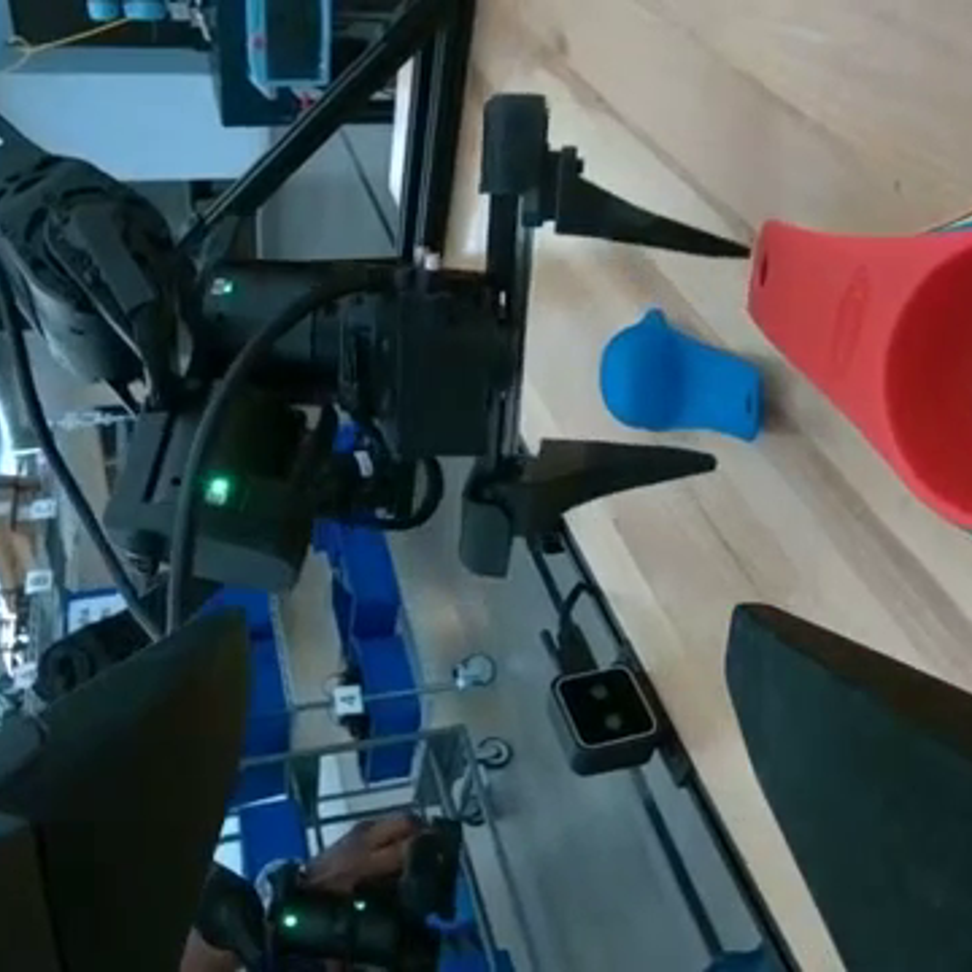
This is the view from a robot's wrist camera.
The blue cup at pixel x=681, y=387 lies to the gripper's right.
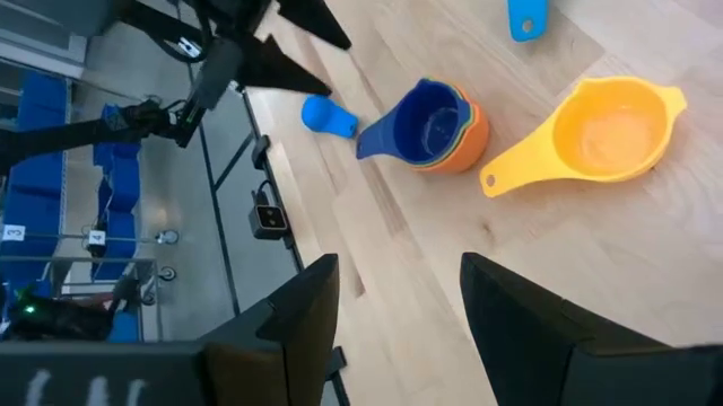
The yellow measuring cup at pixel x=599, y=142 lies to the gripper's right.
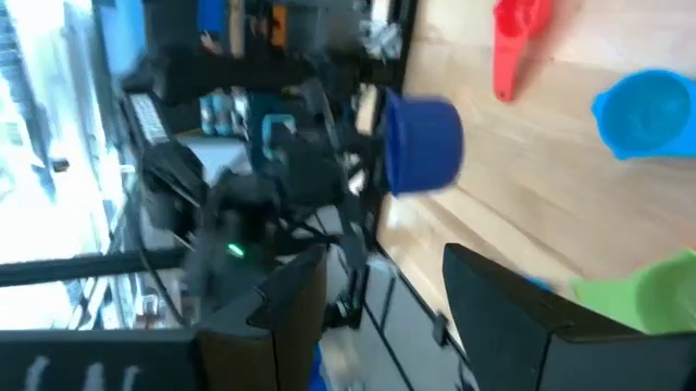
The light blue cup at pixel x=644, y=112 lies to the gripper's right.
